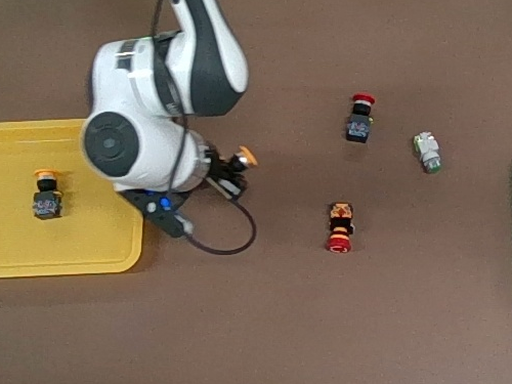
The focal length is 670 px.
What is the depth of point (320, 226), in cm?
108.4
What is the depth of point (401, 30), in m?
1.204
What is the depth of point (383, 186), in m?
1.109
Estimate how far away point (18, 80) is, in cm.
117.1
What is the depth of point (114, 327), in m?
1.037
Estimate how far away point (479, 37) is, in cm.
119.9
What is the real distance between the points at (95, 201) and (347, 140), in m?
0.428
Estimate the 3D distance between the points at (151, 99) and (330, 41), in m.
0.500
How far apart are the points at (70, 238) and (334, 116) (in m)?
0.477
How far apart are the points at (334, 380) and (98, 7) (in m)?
0.785
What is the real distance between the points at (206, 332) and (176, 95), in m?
0.429
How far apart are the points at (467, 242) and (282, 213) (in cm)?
30.5
